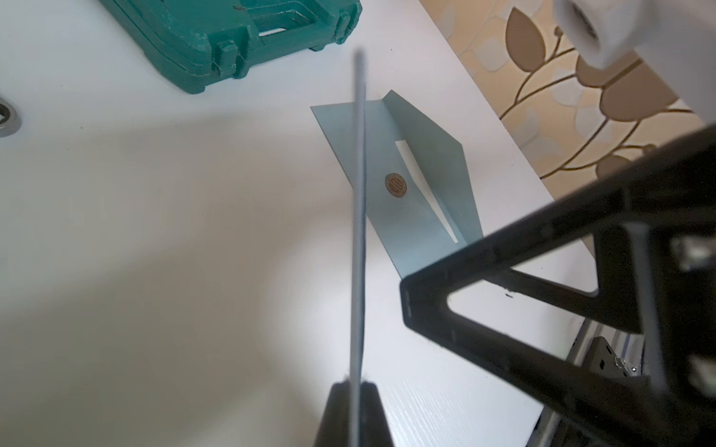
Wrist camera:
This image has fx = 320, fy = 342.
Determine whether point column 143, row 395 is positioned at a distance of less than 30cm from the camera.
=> yes
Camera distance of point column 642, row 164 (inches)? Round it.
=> 3in.
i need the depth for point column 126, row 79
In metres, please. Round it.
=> Its depth is about 0.24m.
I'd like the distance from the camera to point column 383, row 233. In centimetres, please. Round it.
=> That's 31cm.
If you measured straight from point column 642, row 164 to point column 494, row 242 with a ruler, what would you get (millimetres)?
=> ~39mm
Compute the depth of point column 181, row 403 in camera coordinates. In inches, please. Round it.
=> Its depth is about 7in.
